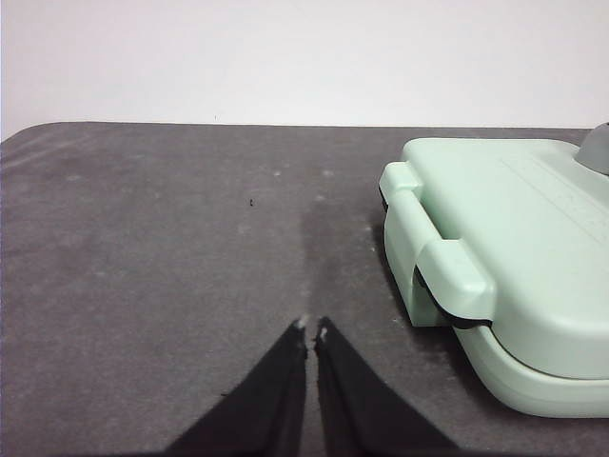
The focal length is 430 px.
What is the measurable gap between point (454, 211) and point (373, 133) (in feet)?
1.41

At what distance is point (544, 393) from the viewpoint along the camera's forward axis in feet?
0.69

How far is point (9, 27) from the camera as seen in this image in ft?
1.98

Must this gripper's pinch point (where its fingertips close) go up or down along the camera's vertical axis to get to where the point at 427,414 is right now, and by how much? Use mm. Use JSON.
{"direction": "down", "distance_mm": 77}

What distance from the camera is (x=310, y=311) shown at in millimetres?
322

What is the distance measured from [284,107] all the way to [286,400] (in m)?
0.66

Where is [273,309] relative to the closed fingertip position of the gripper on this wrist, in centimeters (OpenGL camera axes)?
(-2.9, -3.1, -19.8)

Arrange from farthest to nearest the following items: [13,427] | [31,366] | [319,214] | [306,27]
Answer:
[306,27] → [319,214] → [31,366] → [13,427]

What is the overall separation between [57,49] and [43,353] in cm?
52.2

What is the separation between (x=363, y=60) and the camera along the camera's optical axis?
2.206 ft

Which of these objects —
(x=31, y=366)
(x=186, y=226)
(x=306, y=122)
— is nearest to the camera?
(x=31, y=366)

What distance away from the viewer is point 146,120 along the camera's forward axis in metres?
0.69

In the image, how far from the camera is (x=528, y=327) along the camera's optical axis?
20.4cm

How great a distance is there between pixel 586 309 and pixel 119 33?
2.176 ft

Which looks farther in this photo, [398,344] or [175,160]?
[175,160]

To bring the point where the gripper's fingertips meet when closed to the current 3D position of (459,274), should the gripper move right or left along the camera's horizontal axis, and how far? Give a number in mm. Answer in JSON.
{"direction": "right", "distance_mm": 79}

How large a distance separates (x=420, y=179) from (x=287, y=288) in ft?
0.44

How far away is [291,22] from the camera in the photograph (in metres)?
0.64

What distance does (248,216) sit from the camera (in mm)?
443

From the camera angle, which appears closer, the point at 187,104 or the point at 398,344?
the point at 398,344

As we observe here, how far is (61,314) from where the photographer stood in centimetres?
30.9

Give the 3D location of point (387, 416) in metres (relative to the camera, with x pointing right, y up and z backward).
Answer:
(0.013, -0.032, -0.074)

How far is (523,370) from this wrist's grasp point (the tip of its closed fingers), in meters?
0.14

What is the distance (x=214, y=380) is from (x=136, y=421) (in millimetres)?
47

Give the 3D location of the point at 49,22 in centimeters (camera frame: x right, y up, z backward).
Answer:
(-36.8, 29.0, -60.6)

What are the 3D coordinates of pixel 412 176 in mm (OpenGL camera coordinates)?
(81, 42, -346)

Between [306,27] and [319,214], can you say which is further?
[306,27]
